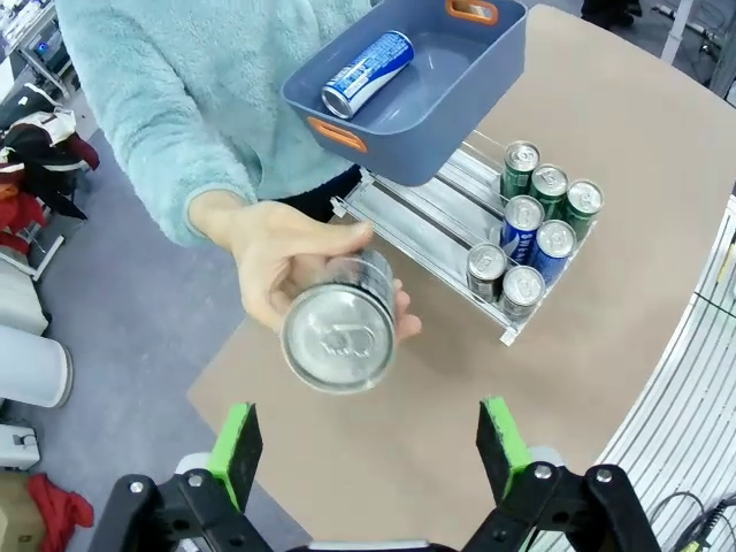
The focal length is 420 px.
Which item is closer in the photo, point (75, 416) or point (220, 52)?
point (220, 52)

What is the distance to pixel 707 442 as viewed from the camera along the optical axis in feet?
1.837

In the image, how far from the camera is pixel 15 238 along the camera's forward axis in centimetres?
184.0

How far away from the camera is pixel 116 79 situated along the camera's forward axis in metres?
0.410

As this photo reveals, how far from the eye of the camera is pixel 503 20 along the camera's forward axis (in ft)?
1.414

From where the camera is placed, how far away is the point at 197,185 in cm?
37.4

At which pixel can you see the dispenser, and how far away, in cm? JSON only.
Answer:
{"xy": [426, 225], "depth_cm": 68.5}

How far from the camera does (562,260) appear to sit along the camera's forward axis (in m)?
0.490

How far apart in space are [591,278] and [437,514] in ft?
1.429

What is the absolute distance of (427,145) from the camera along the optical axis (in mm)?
396

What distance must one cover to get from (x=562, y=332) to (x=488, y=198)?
25.5 cm

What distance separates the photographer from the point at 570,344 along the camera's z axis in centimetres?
57.4

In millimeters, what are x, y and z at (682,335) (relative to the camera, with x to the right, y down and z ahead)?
(612, 110, 639)

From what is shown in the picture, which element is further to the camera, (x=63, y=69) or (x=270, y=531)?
(x=63, y=69)

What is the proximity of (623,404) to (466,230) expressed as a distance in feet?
1.244

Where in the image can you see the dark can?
(339, 332)

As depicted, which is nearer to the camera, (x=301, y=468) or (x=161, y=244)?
(x=301, y=468)

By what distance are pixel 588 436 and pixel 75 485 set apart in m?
2.374

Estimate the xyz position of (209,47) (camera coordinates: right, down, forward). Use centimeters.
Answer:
(-20.8, -30.2, 45.5)
